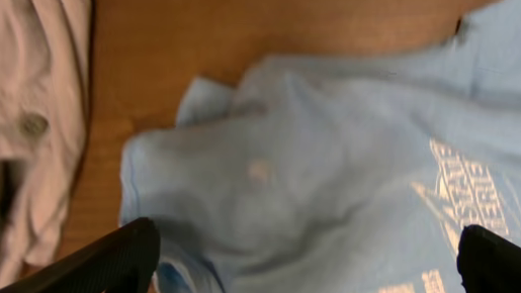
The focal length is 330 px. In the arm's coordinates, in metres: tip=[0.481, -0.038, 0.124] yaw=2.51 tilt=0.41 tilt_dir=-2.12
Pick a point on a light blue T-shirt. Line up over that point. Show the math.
Light blue T-shirt: at (324, 171)
Spot straight below the gripper: (315, 161)
Error right in the image ≈ 0.007 m
Error up in the image ≈ -0.007 m
Image right, in the arm's axes = (cos(yaw), sin(yaw)) = (cos(2.51), sin(2.51)) = (-0.807, 0.590)
Image up, in the arm's axes = (-sin(yaw), cos(yaw)) = (-0.590, -0.807)
Move = error right × image right + error up × image up = 0.007 × (-0.807, 0.590) + (-0.007) × (-0.590, -0.807) = (-0.002, 0.010) m
Target = tip + move = (0.481, -0.038) + (-0.002, 0.010) = (0.479, -0.028) m
Distance to move = √((-0.002)² + 0.010²) = 0.010 m
Already lined up (within 0.02 m)? 0.010 < 0.02, so yes
